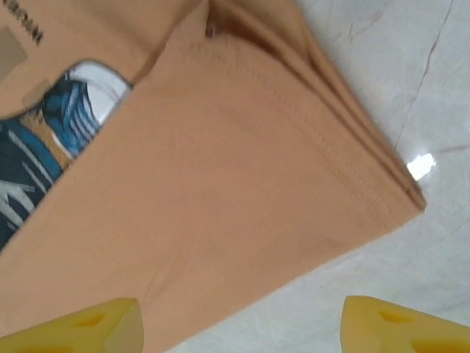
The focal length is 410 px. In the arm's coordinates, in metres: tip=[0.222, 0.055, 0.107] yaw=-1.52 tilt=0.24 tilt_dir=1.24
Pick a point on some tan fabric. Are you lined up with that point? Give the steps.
Tan fabric: at (241, 169)
Where the gripper would land: (288, 162)
Gap right in the image ~ -0.022 m
Gap up in the image ~ -0.005 m
Image right, in the arm's axes = (cos(yaw), sin(yaw)) = (cos(-1.52), sin(-1.52)) = (0.051, -0.999)
Image up, in the arm's axes = (-sin(yaw), cos(yaw)) = (0.999, 0.051)
Move = gap right * image right + gap up * image up = -0.022 * (0.051, -0.999) + (-0.005) * (0.999, 0.051) = (-0.006, 0.022) m
Target = tip + move = (0.222, 0.055) + (-0.006, 0.022) = (0.216, 0.077) m
Length of the move = sqrt((-0.006)**2 + 0.022**2) = 0.023 m
Lined up (within 0.02 m)? 0.023 >= 0.02, so no
